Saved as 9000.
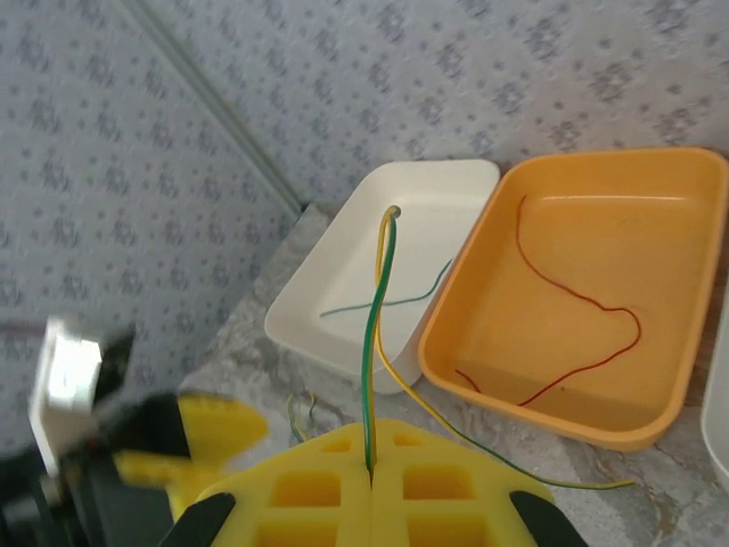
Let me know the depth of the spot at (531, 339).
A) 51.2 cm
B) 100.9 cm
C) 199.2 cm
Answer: A) 51.2 cm
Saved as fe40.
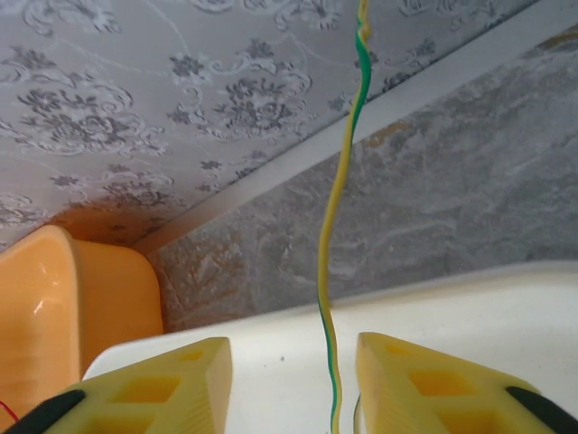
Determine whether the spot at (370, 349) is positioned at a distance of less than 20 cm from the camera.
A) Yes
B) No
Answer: A) Yes
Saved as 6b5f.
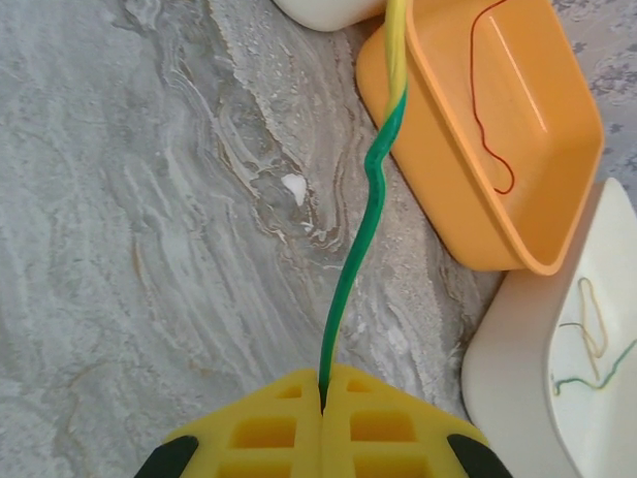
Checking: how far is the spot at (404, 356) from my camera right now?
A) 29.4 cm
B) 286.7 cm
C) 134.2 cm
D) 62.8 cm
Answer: A) 29.4 cm
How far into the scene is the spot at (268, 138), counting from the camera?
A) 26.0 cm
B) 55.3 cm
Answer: A) 26.0 cm
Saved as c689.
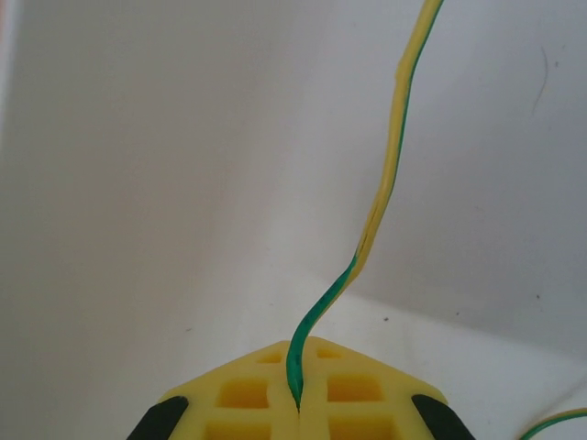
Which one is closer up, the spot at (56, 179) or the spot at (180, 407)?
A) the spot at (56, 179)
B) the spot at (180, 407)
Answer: B) the spot at (180, 407)
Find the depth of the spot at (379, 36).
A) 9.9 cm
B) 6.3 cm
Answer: A) 9.9 cm
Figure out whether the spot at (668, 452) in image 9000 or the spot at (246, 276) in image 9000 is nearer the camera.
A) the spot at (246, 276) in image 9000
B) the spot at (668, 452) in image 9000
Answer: B) the spot at (668, 452) in image 9000
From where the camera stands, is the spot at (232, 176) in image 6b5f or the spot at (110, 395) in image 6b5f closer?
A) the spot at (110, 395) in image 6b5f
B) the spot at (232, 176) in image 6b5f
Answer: A) the spot at (110, 395) in image 6b5f
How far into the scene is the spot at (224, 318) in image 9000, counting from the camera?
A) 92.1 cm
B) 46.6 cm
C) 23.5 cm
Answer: A) 92.1 cm
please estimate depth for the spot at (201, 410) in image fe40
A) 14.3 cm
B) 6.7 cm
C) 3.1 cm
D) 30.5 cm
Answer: B) 6.7 cm
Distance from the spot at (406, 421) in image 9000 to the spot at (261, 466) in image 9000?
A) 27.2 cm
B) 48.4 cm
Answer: B) 48.4 cm
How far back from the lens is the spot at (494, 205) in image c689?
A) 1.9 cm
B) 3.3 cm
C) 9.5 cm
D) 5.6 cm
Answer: C) 9.5 cm
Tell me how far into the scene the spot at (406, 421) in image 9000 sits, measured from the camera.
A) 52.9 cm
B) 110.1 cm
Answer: A) 52.9 cm
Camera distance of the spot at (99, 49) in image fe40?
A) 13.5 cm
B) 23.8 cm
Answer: A) 13.5 cm
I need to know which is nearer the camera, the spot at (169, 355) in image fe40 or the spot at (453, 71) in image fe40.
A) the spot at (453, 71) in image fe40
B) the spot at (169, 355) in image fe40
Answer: B) the spot at (169, 355) in image fe40
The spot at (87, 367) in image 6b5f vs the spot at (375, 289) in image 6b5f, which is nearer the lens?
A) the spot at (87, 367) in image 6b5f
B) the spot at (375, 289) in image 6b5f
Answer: A) the spot at (87, 367) in image 6b5f
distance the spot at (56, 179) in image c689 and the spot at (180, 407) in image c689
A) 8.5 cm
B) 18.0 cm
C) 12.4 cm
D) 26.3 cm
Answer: C) 12.4 cm
